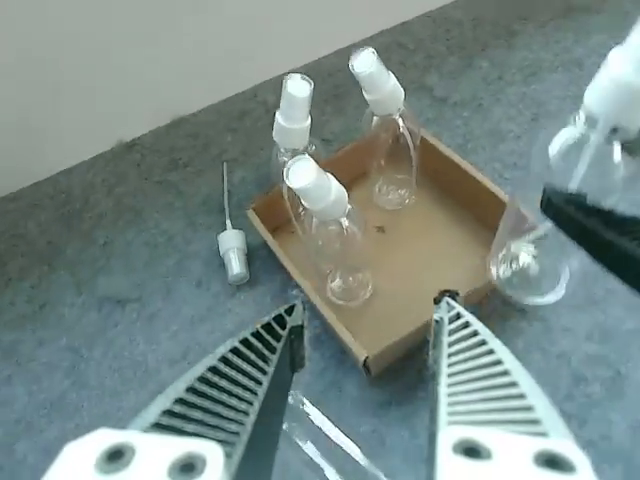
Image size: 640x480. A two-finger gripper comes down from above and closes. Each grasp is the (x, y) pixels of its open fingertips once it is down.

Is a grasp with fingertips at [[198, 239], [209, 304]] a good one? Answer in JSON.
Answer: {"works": false, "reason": "misses"}

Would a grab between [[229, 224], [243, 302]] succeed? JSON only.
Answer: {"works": true}

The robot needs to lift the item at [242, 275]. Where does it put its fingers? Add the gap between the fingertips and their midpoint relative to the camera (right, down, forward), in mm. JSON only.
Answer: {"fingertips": [[220, 228], [254, 296]], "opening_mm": 75, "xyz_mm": [-67, 17, 363]}

